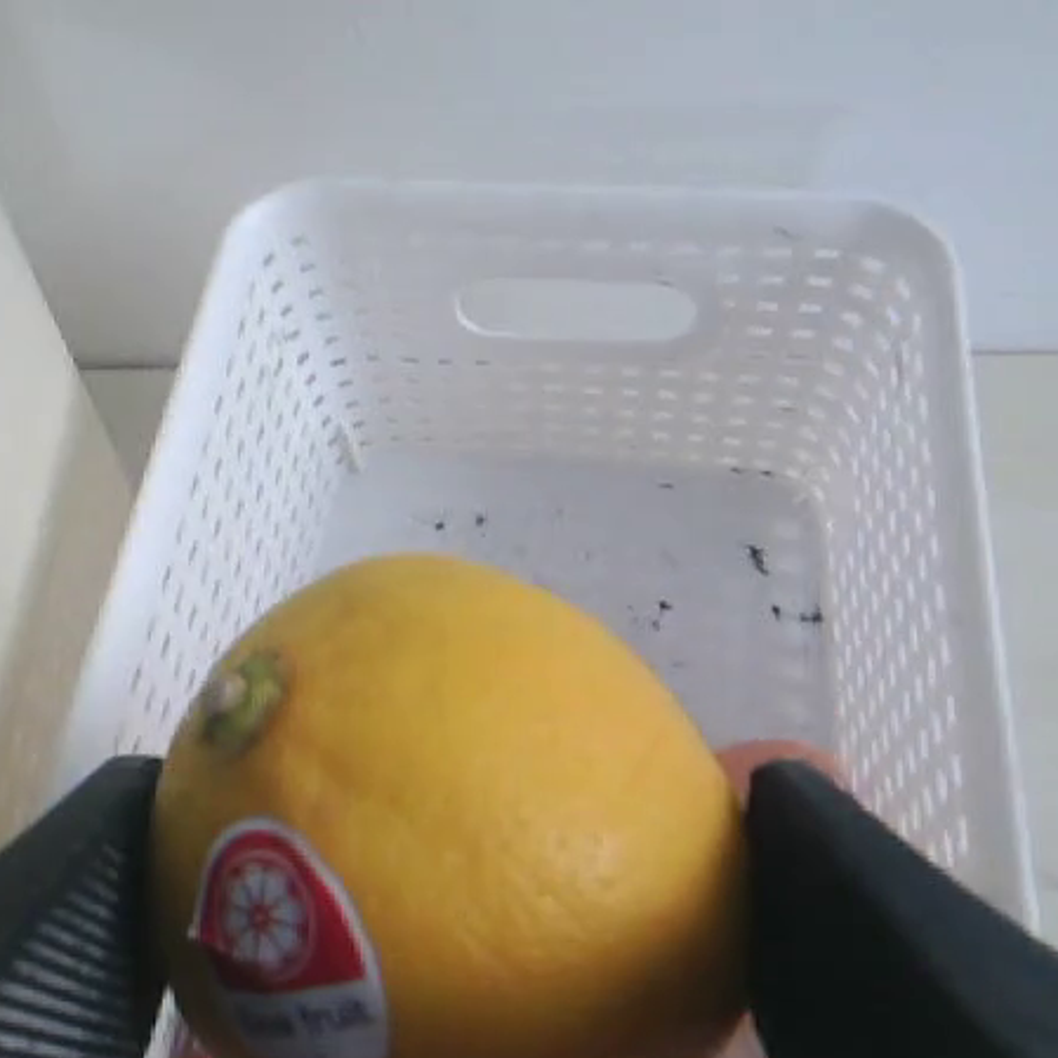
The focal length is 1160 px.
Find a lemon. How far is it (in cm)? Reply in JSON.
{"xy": [481, 708], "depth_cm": 9.6}
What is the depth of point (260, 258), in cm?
24.7
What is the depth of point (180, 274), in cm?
31.0
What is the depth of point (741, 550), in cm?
28.5
